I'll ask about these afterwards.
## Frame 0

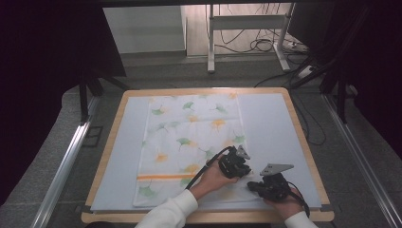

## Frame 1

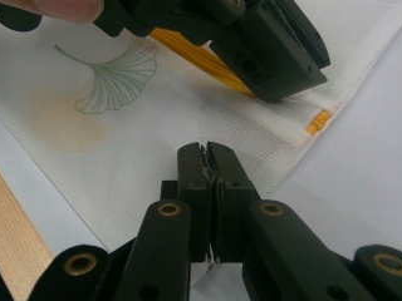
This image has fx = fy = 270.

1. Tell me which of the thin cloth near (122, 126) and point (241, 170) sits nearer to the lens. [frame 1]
Point (241, 170).
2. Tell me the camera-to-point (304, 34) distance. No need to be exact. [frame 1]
~4 inches.
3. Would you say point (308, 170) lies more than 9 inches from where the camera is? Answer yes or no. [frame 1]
No.
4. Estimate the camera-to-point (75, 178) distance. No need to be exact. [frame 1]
~5 inches.
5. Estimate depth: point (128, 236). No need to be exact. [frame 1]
~4 inches.
